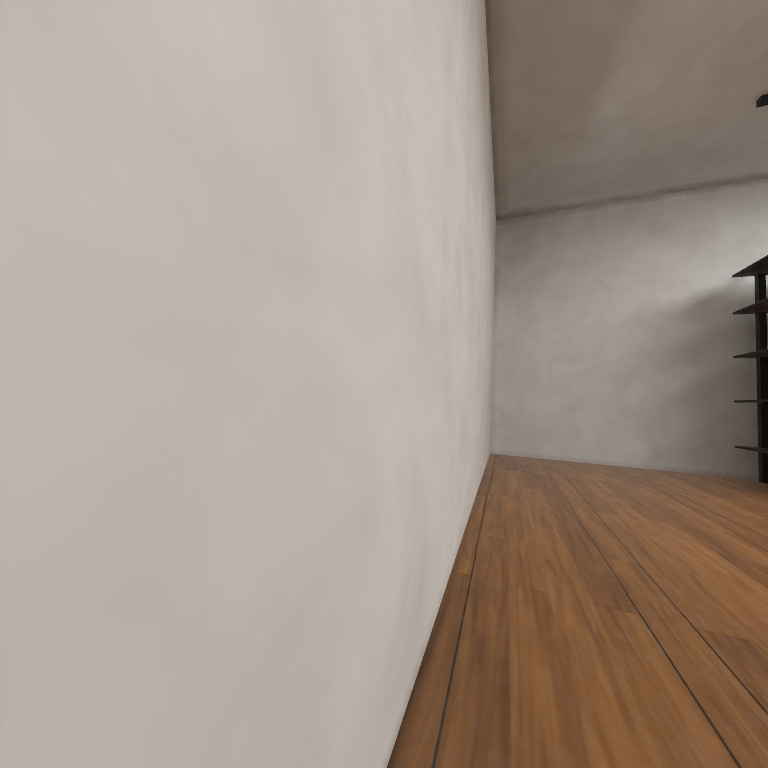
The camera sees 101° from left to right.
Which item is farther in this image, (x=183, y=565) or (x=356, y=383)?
(x=356, y=383)

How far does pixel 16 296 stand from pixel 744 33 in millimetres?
4357

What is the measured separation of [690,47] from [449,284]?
333.7 centimetres

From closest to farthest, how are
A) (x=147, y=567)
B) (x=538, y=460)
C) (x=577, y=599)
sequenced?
(x=147, y=567), (x=577, y=599), (x=538, y=460)

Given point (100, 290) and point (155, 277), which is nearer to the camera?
point (100, 290)

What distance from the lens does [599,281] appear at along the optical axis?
4208 mm

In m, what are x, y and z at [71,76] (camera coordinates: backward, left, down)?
(-0.147, 0.146, -0.144)

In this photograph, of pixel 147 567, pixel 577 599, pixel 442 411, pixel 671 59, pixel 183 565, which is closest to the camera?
pixel 147 567

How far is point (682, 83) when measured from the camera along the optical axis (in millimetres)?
2668

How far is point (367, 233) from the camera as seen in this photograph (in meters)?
0.458

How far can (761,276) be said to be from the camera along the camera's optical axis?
3.456 metres

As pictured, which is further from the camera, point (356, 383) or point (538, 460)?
point (538, 460)

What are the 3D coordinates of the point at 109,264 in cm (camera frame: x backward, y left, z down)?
(-16.3, 14.2, -6.2)

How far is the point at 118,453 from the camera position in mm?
168

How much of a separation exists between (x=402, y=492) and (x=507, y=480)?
8.671 feet

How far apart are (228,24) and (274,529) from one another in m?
0.397

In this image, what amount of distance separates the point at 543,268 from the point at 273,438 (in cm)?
510.1

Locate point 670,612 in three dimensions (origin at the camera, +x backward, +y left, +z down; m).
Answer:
(-1.090, -0.996, 0.795)

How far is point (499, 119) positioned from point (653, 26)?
1.149m

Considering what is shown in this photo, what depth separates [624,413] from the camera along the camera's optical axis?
13.154ft

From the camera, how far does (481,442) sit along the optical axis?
9.328ft

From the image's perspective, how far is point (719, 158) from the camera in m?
3.426

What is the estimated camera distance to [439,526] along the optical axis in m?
1.033
